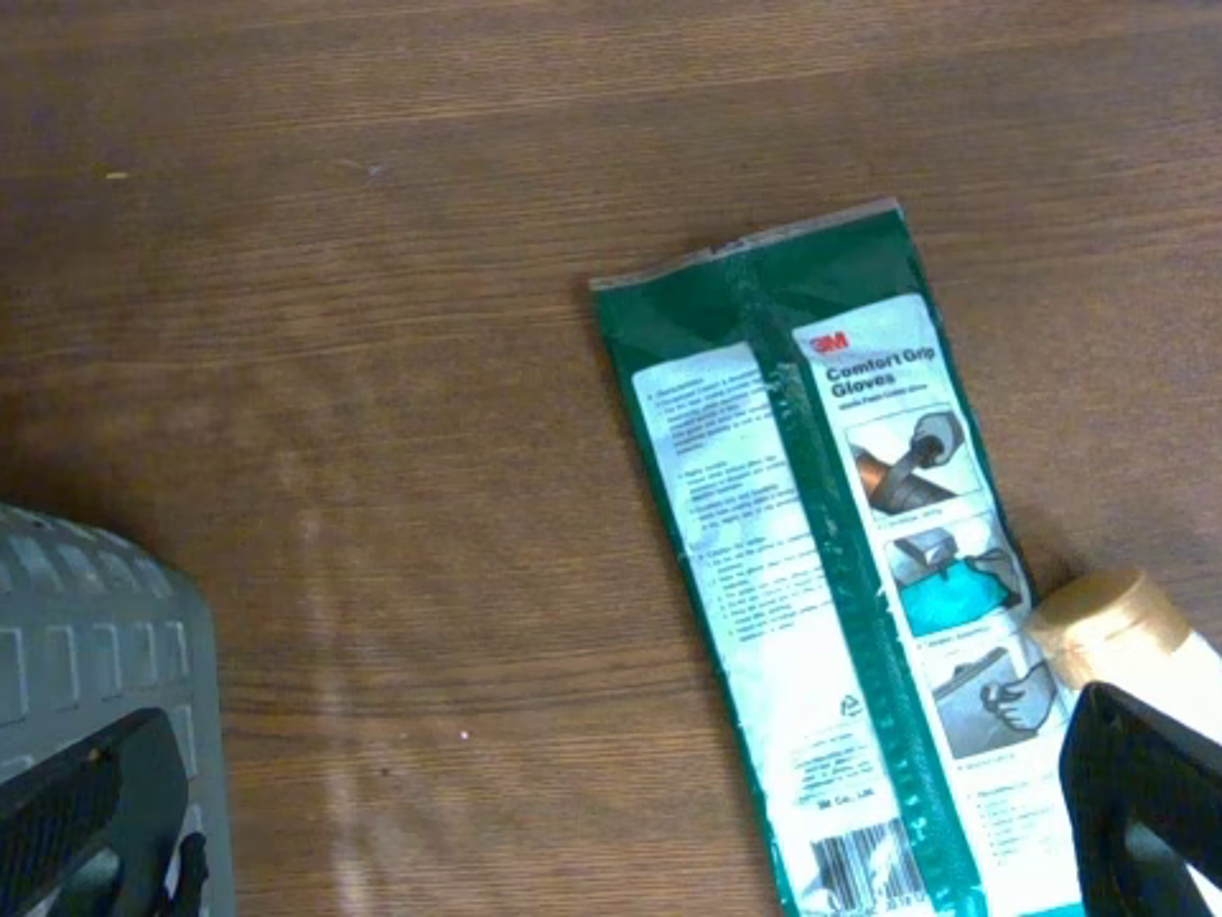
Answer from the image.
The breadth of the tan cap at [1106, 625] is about 4.6 cm.
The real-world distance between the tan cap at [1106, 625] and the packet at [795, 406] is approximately 13.8 cm.
